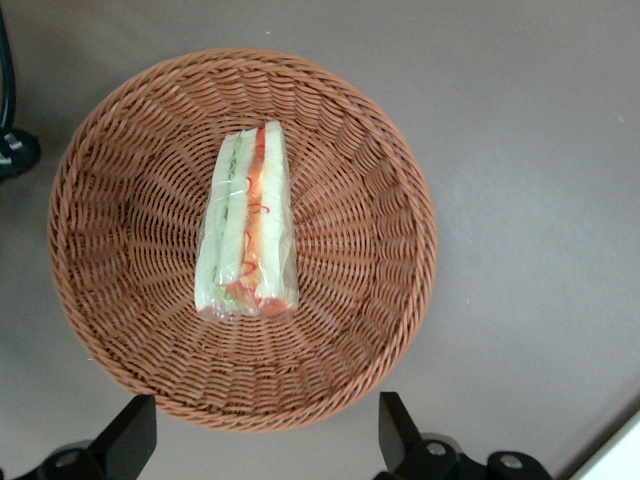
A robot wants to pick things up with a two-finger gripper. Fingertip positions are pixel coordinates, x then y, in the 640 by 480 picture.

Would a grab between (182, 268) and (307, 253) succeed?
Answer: Yes

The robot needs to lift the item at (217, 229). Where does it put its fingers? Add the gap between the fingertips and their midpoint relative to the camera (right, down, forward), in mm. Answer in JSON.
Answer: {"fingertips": [[175, 251], [308, 229]], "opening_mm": 86, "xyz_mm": [-52, -3, 246]}

